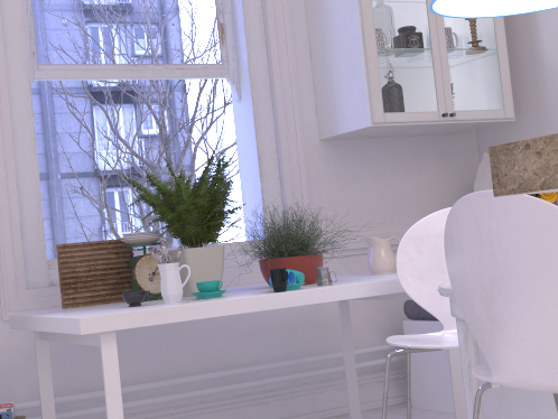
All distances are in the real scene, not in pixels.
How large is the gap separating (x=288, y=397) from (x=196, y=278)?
105 cm

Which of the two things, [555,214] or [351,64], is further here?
[351,64]

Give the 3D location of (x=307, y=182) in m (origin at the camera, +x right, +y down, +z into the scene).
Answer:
(0.13, -0.12, 4.51)

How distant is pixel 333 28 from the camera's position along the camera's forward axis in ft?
14.6

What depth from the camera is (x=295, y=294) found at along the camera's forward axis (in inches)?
128

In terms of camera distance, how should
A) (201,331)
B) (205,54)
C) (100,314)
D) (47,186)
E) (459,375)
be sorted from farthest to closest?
(47,186), (205,54), (201,331), (459,375), (100,314)

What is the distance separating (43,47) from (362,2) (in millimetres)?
1364

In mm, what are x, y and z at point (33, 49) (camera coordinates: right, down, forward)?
(-1018, -662, 4045)

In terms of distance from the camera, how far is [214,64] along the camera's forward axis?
4498 millimetres

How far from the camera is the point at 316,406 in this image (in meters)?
4.43

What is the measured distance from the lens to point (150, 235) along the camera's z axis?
141 inches

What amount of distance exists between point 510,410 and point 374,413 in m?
0.65

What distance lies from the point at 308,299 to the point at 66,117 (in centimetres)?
463

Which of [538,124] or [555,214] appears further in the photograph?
[538,124]

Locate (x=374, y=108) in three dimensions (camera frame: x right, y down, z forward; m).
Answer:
(0.40, -0.43, 4.26)

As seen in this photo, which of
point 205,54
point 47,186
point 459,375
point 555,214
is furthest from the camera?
point 47,186

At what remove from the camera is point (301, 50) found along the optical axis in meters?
4.57

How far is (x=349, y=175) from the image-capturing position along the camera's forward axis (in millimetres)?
4654

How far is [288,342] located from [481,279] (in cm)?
236

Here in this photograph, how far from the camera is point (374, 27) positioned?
430cm

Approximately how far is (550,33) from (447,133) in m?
0.68

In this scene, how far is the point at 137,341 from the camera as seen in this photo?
13.2ft

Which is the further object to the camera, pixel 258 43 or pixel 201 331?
pixel 258 43
